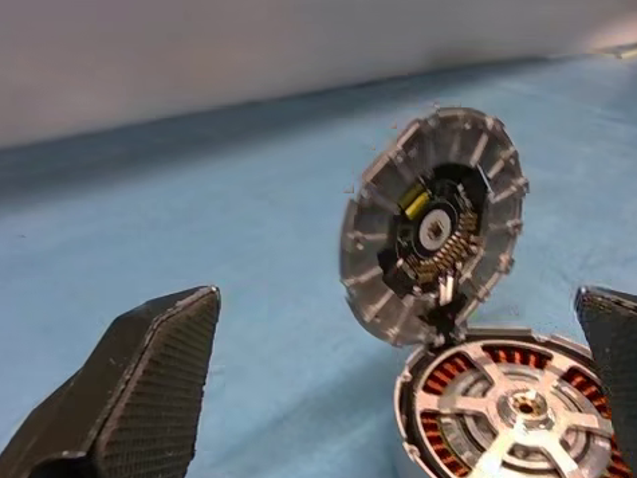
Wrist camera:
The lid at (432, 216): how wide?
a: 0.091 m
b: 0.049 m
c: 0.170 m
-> a: 0.091 m
